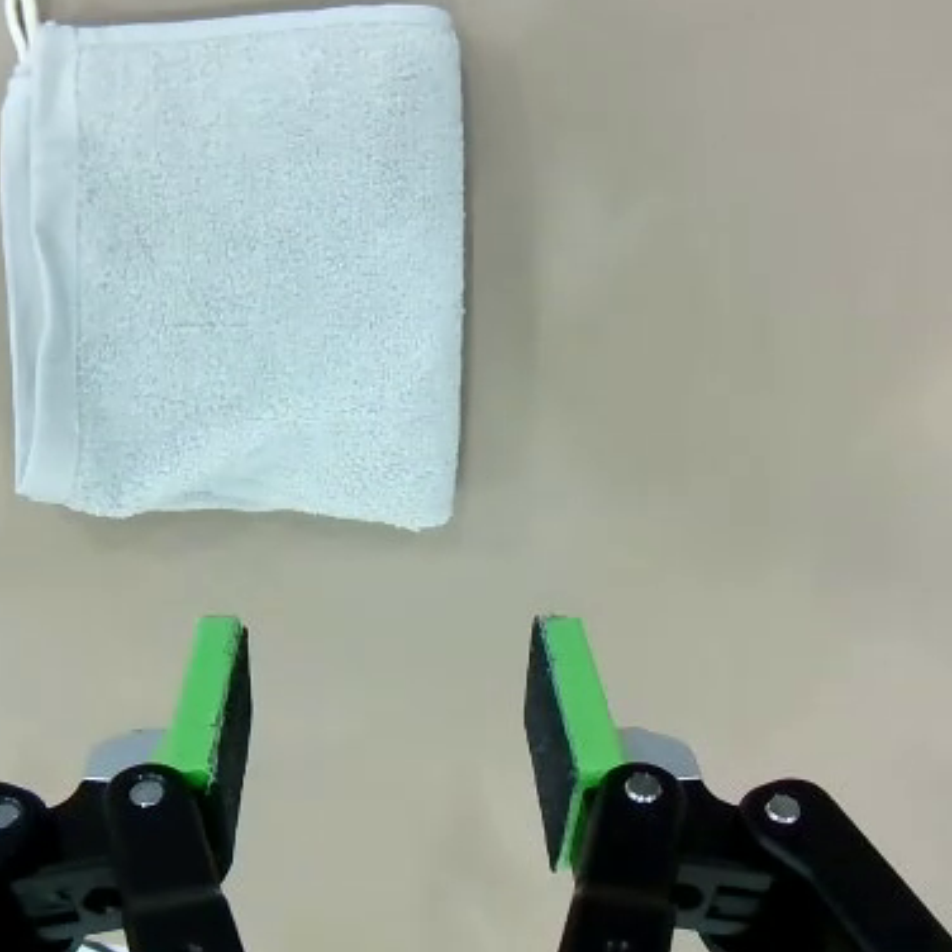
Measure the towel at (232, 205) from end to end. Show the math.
True size ≈ 19.0 cm
Endpoints: (220, 509), (241, 16)
Apparent size = √((241 − 220)² + (509 − 16)²) = 493 px
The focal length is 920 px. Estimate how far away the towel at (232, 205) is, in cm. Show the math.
Distance from the camera = focal length × true size / apparent size = 920 × 19.0 / 493 = 35.5 cm
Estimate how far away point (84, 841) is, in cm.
9.7
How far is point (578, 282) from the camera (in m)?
0.325
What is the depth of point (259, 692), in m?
0.379
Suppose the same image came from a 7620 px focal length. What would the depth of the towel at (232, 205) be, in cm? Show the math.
Distance from the camera = focal length × true size / apparent size = 7620 × 19.0 / 493 = 293.7 cm
